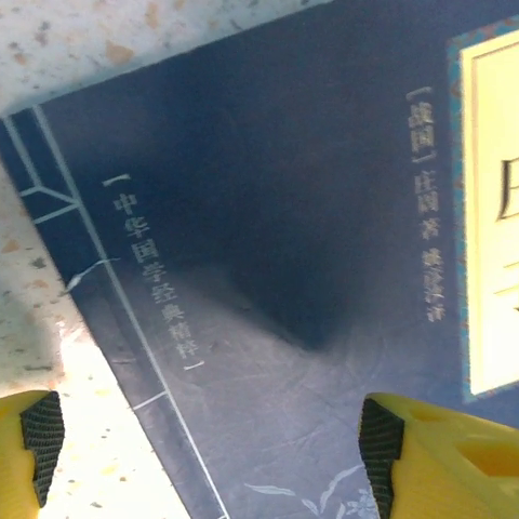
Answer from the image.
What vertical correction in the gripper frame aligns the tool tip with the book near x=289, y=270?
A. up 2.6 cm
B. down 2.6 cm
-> A
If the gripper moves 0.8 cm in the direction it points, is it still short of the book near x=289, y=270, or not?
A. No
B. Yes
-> B
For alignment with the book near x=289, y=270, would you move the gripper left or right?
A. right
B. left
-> A
